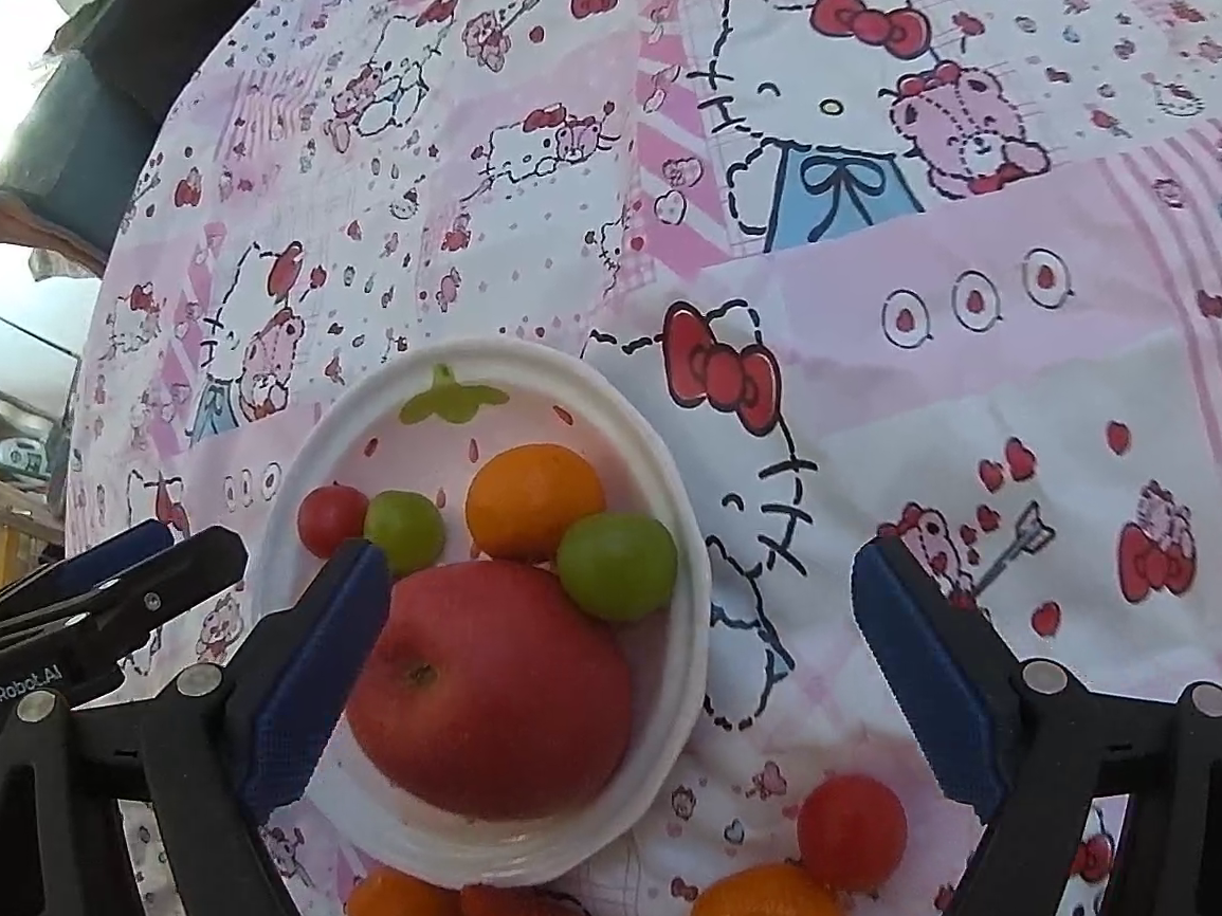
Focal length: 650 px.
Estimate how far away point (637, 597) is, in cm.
17.0
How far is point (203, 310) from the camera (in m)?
0.354
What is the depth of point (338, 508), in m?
0.234
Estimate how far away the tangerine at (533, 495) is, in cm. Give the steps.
Real span: about 4.2 cm
Endpoints: (478, 547), (579, 454)
Span in the image = sqrt((579 - 478)^2 + (547 - 454)^2) = 137 px
Depth = focal length * real span / span in the image = 650 * 4.2 / 137 = 19.9 cm
